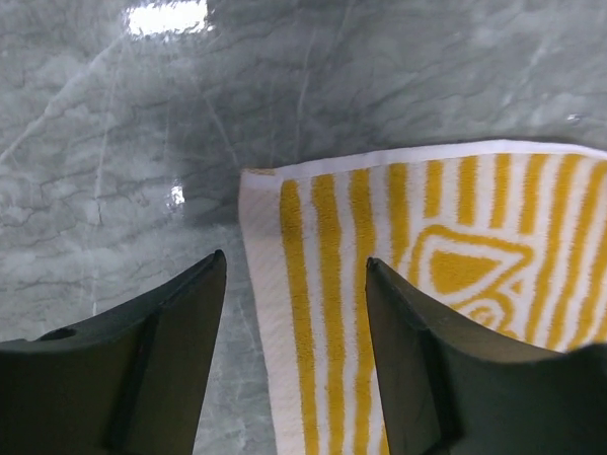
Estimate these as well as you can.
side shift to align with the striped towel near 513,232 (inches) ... 4 right
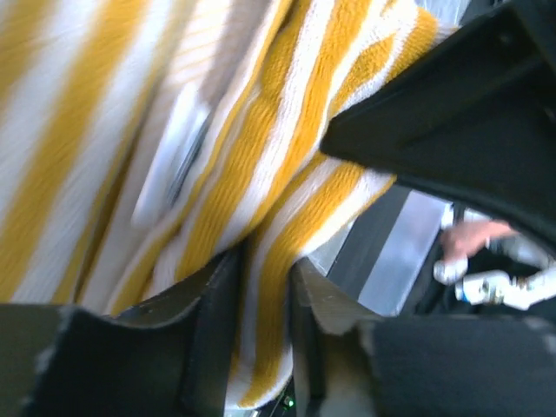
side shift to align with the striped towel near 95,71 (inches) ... 2 left
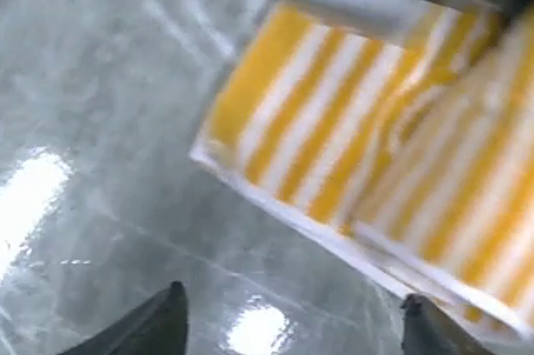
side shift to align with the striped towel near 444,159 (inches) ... 2 right
